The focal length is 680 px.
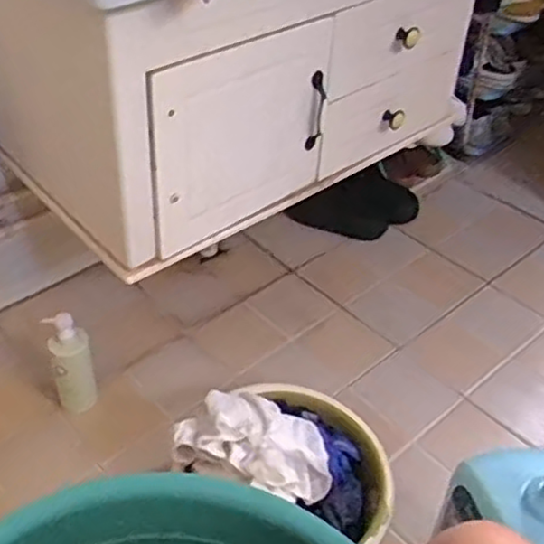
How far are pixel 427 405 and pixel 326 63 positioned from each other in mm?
685

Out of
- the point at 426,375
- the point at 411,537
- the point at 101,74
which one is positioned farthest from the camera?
the point at 426,375

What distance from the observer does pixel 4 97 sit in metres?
1.099

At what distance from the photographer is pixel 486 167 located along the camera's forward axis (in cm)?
189.9

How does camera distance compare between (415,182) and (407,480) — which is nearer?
(407,480)

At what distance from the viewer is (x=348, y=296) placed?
1.549m

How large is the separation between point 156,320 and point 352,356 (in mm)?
434

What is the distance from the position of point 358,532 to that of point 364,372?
0.404 meters

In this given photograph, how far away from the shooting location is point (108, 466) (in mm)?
1191

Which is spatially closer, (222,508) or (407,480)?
(222,508)

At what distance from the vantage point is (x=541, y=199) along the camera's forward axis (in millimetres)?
1911

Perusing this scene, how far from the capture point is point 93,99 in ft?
2.823

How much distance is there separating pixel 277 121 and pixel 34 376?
0.673 meters

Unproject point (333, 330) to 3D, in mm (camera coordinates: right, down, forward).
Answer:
(126, 119, 1473)

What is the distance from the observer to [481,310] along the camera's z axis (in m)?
1.493

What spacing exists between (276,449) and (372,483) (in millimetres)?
198

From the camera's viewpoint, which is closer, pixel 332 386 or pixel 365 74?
pixel 365 74

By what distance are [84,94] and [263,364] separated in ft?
2.223

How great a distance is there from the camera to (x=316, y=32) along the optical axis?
101.9 centimetres

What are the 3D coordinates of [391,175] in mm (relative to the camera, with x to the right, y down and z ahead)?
(320, -263, 1875)

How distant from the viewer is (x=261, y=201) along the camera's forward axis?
1.164m

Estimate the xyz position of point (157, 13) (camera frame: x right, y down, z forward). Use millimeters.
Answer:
(-132, -301, 762)

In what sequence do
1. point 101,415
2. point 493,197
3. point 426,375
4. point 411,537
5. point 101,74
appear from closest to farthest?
point 101,74 → point 411,537 → point 101,415 → point 426,375 → point 493,197
